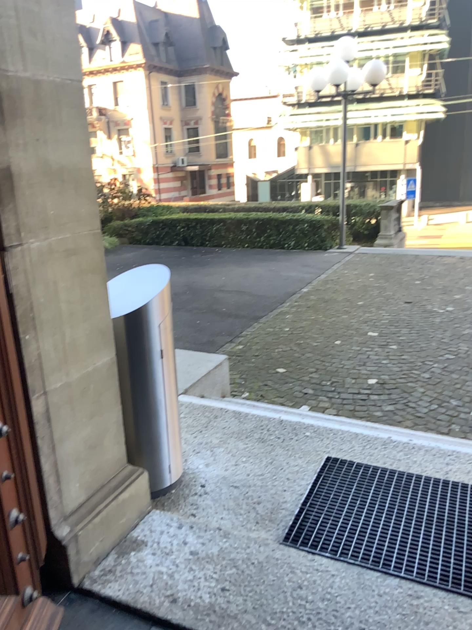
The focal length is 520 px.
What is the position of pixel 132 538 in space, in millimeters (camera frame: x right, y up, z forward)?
(-425, -959, 2168)

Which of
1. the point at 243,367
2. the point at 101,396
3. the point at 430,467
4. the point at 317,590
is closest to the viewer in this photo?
the point at 317,590

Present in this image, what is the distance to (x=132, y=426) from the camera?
2344mm

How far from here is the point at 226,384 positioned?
4.58 metres

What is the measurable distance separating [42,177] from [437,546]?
2006 mm

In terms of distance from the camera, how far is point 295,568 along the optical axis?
6.48 feet

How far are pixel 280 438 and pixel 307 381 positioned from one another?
182 cm

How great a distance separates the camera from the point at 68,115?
71.5 inches

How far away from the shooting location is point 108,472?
2207 millimetres

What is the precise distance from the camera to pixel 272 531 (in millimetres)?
2195

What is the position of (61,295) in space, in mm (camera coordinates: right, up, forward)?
(-614, 45, 1846)

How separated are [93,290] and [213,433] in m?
1.36

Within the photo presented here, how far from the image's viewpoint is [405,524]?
85.9 inches

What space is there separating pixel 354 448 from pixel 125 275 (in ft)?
5.00

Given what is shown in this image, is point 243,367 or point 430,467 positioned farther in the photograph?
point 243,367

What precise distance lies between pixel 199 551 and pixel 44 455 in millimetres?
747

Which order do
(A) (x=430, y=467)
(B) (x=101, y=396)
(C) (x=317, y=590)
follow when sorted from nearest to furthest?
(C) (x=317, y=590) → (B) (x=101, y=396) → (A) (x=430, y=467)

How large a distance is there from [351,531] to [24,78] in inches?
81.1

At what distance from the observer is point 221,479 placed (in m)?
2.59

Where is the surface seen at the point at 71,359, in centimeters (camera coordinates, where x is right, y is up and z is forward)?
(-60, -19, 191)

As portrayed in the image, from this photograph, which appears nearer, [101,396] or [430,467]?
[101,396]

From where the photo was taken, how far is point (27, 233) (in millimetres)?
1666
